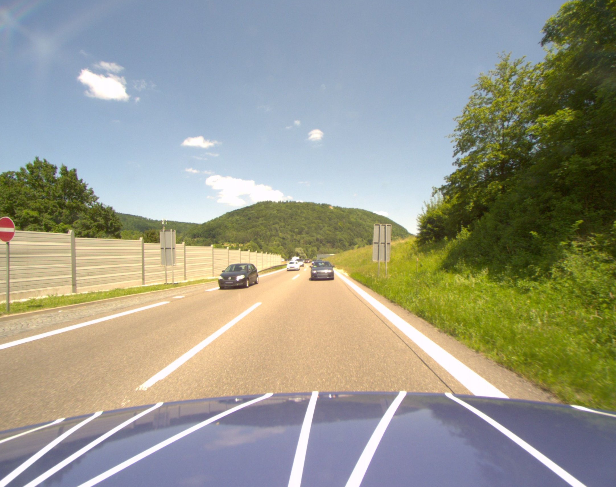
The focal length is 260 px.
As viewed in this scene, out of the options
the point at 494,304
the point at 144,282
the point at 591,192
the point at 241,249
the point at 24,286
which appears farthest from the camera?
the point at 241,249

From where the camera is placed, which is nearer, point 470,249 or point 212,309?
point 212,309

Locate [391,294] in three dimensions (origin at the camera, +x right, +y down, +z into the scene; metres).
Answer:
(3.07, 1.87, 9.31)

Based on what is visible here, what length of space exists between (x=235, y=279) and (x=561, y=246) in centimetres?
1383

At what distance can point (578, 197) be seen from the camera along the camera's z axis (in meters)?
8.61

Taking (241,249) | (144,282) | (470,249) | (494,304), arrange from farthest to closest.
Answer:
(241,249) → (144,282) → (470,249) → (494,304)

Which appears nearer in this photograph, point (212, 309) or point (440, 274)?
point (212, 309)

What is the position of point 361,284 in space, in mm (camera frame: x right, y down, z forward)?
(3202, 2481, 15056)

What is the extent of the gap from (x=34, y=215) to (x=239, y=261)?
24467mm

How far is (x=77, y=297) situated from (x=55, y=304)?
1656 millimetres

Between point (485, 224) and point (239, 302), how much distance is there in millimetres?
13353

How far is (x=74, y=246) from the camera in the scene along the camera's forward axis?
12.9 metres

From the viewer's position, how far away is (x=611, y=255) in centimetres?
691

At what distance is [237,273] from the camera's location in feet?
50.1

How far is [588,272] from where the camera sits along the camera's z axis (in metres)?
6.56

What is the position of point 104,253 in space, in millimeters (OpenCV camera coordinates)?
(-10914, 586, 14258)

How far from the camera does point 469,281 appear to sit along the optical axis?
34.6 ft

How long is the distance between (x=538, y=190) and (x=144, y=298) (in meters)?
18.2

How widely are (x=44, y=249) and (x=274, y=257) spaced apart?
45138 millimetres

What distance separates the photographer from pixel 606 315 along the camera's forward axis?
4898mm

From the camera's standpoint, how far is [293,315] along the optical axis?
7.58 metres

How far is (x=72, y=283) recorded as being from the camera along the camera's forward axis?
12653 mm

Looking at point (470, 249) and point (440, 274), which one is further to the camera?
point (470, 249)
